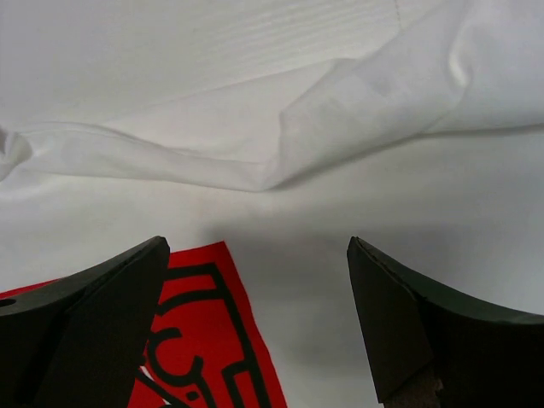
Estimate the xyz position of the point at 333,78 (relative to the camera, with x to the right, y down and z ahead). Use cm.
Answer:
(3.0, -6.1, 16.4)

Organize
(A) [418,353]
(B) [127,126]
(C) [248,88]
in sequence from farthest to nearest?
(B) [127,126]
(C) [248,88]
(A) [418,353]

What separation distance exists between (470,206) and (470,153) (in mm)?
24

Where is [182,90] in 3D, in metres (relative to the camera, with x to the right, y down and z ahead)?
(-0.050, -0.063, 0.187)

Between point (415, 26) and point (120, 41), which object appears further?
point (120, 41)

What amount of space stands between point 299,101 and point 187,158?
2.76 inches

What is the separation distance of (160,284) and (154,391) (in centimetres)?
12.6

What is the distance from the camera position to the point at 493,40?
14.4 centimetres

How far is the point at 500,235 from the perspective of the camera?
0.499 ft

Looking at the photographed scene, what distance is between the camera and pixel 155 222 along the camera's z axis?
202mm

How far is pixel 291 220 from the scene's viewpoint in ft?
0.586

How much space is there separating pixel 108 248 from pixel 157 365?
0.272 feet

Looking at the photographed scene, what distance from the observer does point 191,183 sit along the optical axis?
192 mm

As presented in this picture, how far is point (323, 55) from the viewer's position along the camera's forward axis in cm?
16.4

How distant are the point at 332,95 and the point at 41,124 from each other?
0.189 meters

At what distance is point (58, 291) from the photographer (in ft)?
0.274

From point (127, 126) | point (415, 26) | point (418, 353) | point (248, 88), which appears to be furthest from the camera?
point (127, 126)

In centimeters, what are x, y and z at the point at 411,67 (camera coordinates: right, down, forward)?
(6.4, -6.3, 15.4)

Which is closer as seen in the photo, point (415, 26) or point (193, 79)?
point (415, 26)

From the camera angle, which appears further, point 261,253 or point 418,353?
point 261,253

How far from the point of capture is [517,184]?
0.148m

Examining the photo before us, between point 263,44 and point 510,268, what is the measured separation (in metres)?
0.161

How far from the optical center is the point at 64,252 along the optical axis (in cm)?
22.6
